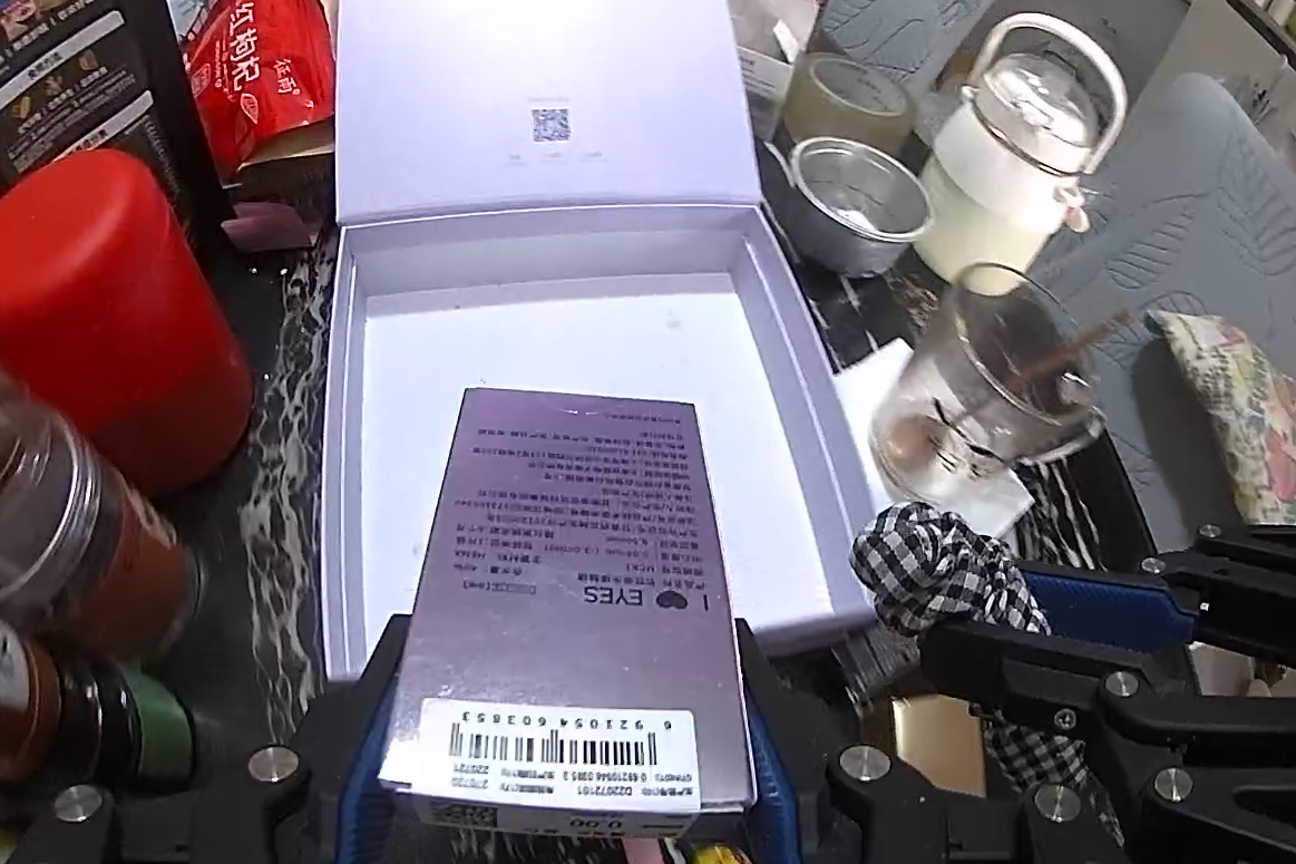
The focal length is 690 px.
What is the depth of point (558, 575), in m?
0.105
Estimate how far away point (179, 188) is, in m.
0.307
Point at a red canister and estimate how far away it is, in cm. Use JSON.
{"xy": [84, 284], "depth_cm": 19.2}
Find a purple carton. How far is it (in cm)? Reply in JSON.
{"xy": [566, 687], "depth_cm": 9.1}
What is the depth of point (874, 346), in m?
0.372
